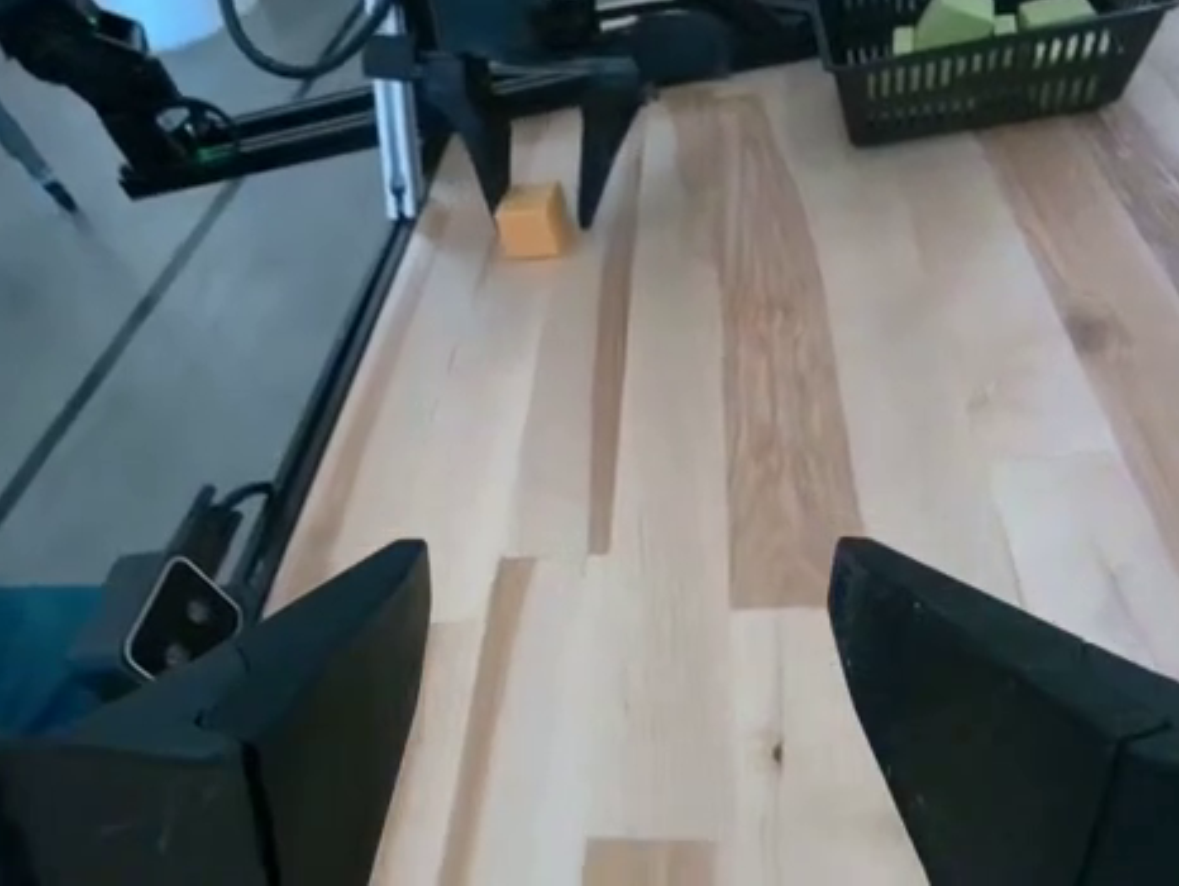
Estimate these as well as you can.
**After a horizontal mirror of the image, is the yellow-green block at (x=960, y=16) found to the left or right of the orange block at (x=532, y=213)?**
Left.

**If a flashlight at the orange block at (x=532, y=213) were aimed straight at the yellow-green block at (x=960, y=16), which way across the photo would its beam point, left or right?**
Right.

